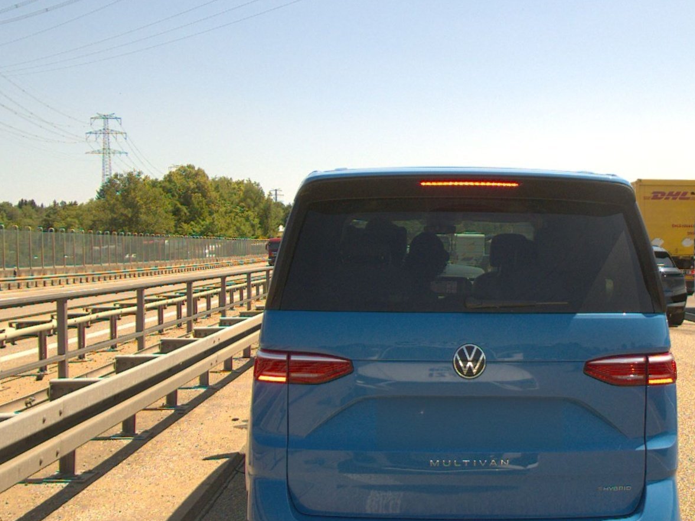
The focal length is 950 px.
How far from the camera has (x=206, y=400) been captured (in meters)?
9.24

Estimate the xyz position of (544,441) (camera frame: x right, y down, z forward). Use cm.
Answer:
(78, 68, 371)

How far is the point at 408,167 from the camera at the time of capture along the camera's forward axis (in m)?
4.22

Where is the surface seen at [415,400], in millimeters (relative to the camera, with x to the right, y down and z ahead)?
(267, 528, 3753)

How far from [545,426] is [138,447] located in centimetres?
431

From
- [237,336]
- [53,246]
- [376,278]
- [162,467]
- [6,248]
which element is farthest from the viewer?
[53,246]

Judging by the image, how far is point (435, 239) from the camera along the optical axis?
4358mm

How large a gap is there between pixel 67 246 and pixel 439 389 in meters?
67.3

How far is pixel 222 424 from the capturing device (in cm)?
806

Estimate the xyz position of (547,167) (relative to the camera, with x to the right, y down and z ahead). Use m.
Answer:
(0.90, -0.40, 4.25)

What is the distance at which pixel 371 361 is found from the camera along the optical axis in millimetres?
3739

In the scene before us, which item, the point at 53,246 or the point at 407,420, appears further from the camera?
the point at 53,246

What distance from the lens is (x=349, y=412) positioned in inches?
148

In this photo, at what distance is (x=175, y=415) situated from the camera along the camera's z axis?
8.58 metres

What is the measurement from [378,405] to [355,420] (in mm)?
106

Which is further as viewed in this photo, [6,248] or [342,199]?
[6,248]

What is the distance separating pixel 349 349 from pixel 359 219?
1.74ft

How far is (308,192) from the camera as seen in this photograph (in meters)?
3.95

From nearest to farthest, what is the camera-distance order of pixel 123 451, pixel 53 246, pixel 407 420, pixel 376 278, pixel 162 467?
pixel 407 420 < pixel 376 278 < pixel 162 467 < pixel 123 451 < pixel 53 246

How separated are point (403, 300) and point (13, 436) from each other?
1900 millimetres

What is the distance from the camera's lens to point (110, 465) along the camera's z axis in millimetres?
6584

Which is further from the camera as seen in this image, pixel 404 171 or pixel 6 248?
pixel 6 248

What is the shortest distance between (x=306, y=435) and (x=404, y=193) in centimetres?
101
